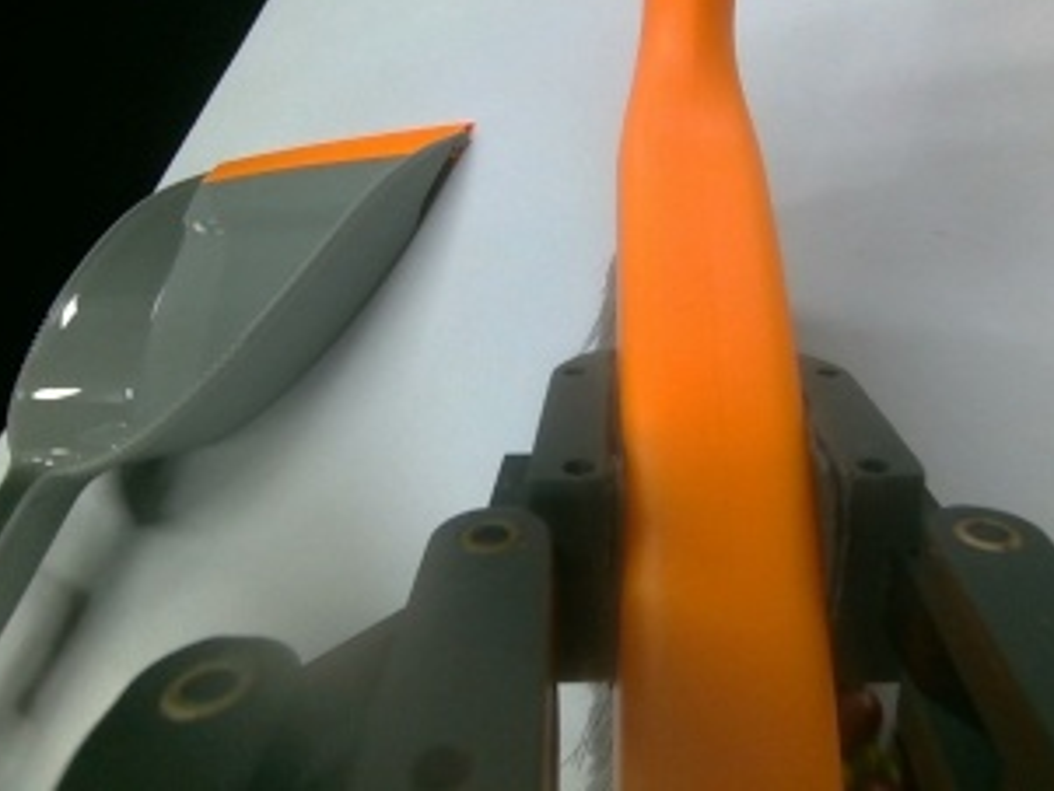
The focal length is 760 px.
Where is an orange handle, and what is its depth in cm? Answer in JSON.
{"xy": [726, 726], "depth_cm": 6.8}
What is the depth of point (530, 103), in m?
0.238
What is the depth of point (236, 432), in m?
0.248
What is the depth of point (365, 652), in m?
0.067
